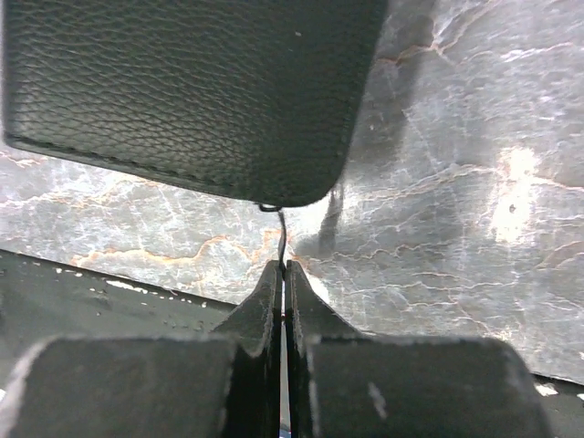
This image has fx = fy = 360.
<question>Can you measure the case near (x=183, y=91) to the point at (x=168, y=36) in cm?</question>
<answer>1.6</answer>
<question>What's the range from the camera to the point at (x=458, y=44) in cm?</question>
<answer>12.1</answer>
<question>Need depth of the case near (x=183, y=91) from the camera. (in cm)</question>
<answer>10.3</answer>
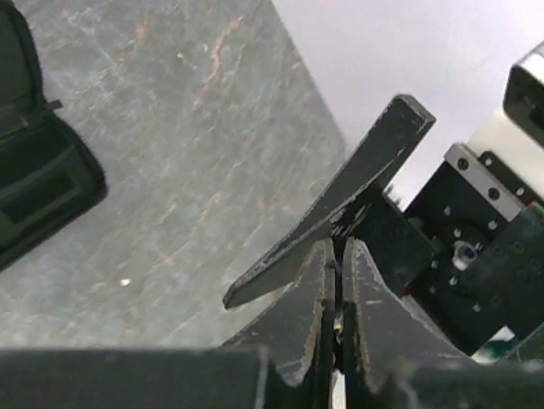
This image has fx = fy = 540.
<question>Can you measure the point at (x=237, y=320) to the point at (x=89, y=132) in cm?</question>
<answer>27.5</answer>
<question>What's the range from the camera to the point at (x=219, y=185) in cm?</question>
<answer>69.6</answer>
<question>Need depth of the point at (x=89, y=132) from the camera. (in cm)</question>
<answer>58.5</answer>
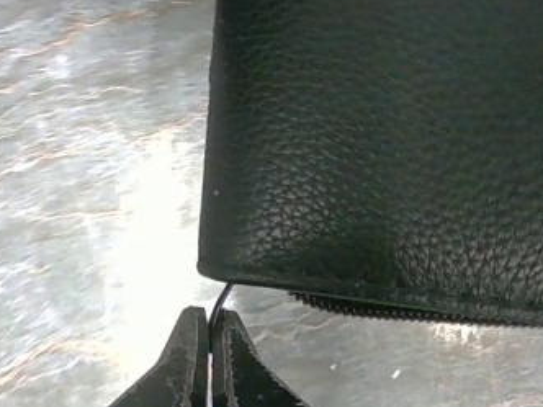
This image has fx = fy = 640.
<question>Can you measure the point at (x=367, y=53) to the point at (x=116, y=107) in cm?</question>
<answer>7.4</answer>
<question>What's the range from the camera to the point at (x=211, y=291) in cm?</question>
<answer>17.6</answer>
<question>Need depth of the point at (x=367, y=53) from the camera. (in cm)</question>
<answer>13.9</answer>
